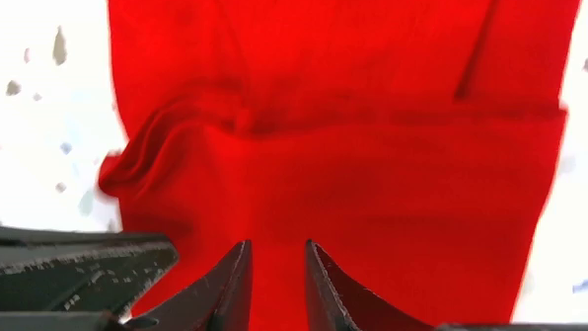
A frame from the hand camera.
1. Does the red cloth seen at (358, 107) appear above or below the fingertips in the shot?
The red cloth seen at (358, 107) appears above the fingertips in the shot.
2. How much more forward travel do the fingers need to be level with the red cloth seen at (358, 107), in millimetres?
Measured along the approach axis, the fingertips are short of the red cloth by 51 millimeters.
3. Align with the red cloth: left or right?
To reach the red cloth, the hand has to go right.
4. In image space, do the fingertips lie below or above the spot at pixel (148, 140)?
The fingertips appear below the spot at pixel (148, 140) in the photo.
